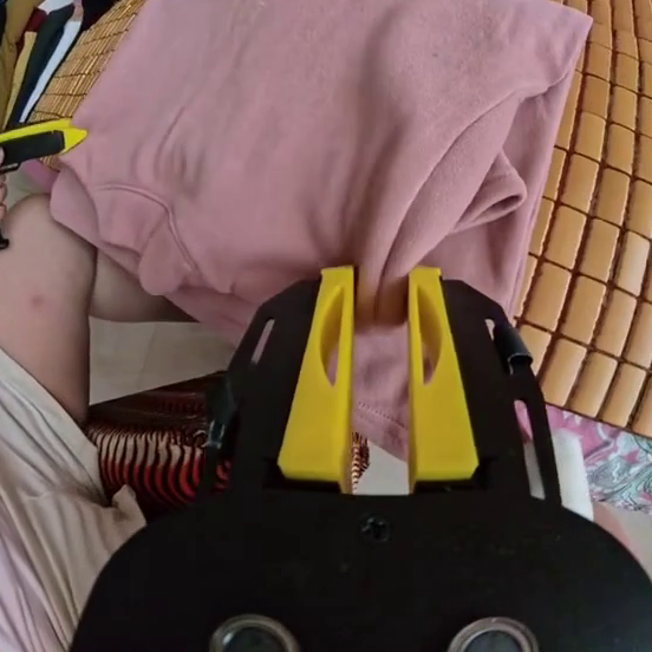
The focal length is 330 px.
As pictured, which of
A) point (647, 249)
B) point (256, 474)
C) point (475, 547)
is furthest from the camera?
point (647, 249)

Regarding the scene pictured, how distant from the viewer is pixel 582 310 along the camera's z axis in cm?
15.7

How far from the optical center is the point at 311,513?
5.3 cm

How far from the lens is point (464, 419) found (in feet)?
0.220

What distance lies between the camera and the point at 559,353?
163mm

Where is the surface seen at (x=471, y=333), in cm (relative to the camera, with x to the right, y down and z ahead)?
(3.9, 0.3, 8.4)

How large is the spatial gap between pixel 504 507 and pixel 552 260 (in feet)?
0.562

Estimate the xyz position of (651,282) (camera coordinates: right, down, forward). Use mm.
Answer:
(200, -18, 138)

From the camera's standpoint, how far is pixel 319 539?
0.050 metres

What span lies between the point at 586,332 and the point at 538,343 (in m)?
0.032

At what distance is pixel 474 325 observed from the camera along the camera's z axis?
85 millimetres

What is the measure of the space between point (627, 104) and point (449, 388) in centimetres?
25.9

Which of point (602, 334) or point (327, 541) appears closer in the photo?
point (327, 541)

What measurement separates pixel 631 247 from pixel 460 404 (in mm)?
184

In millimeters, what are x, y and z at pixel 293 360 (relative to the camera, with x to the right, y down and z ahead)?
(-8, 9, 85)

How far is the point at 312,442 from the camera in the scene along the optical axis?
0.227ft

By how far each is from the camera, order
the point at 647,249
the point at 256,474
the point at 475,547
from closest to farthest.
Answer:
the point at 475,547, the point at 256,474, the point at 647,249

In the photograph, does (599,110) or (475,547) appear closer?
(475,547)

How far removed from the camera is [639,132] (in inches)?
5.23

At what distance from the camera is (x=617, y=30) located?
126mm

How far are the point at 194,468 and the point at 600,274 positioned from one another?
35.3cm

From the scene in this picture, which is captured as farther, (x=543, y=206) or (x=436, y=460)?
(x=543, y=206)

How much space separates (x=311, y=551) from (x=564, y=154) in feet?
0.783
